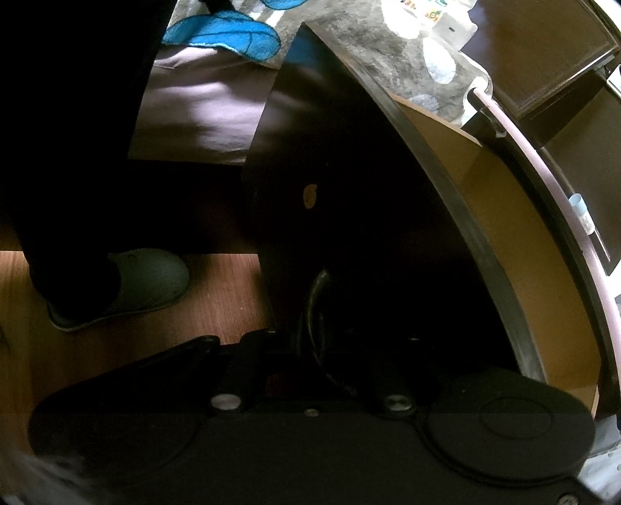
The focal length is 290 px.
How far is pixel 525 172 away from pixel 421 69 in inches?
7.87

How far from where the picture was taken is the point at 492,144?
26.5 centimetres

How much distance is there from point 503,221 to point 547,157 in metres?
0.409

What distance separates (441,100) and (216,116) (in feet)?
1.060

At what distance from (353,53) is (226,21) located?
0.148 m

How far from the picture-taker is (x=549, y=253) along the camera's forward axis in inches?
8.46

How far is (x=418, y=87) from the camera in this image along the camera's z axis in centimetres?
33.5

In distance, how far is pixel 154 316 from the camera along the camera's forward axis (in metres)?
0.391

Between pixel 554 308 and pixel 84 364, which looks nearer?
pixel 554 308

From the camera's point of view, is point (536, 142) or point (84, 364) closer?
point (84, 364)

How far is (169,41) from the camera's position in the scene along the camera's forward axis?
0.642 ft

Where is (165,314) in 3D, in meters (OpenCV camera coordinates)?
(-0.230, 0.101, 0.401)

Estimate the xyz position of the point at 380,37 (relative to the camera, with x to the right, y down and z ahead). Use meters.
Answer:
(0.082, -0.252, 0.268)

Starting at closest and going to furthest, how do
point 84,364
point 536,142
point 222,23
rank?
point 222,23 → point 84,364 → point 536,142

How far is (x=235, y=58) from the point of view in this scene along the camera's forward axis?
23.1 cm

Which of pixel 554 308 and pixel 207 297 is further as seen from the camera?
pixel 207 297

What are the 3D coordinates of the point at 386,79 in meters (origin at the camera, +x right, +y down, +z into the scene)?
(0.094, -0.214, 0.310)

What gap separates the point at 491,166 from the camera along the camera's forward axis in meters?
0.272

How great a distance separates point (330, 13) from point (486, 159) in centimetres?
23.9

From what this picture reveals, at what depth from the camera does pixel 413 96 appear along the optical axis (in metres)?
0.343

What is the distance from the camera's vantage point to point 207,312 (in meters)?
0.440

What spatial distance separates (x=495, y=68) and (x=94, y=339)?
84.2 cm

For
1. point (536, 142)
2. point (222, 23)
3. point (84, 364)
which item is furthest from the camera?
point (536, 142)
